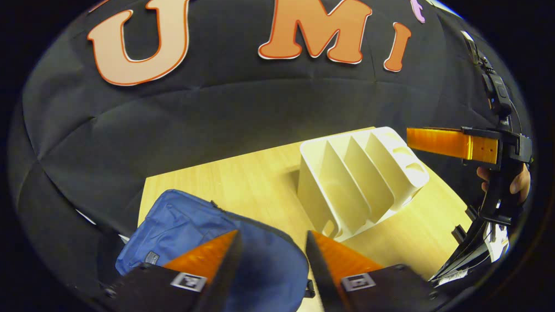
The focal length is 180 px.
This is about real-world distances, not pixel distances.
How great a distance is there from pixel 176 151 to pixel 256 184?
0.297m

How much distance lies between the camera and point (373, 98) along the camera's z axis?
2.119 ft

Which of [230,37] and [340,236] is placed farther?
[340,236]

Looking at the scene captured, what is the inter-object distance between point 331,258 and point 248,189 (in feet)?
1.497

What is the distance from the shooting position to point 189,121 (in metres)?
0.457

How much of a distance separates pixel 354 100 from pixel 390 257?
626mm

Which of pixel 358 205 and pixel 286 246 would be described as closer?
pixel 286 246

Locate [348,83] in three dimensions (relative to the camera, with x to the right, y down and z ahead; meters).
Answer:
(0.257, -0.294, 0.547)

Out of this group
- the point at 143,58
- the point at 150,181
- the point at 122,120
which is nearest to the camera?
the point at 143,58

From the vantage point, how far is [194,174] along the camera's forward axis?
1.883 ft

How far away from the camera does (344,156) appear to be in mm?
485

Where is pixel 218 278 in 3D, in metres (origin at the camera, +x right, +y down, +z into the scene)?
(-0.032, 0.077, 0.071)

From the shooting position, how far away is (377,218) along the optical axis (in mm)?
397

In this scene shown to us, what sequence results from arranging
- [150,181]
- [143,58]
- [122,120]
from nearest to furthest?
[143,58], [122,120], [150,181]

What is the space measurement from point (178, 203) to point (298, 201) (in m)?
0.324

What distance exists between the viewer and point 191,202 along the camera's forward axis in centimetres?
35.4

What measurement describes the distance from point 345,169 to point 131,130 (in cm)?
59.8

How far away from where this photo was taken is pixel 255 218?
0.441 m

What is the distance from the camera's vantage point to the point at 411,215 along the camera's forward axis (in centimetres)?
41.5

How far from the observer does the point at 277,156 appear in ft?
2.122

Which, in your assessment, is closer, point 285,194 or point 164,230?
point 164,230

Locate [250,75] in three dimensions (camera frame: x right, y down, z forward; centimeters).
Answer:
(-6.7, -24.0, 41.4)

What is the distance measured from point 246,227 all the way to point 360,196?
24.9 cm
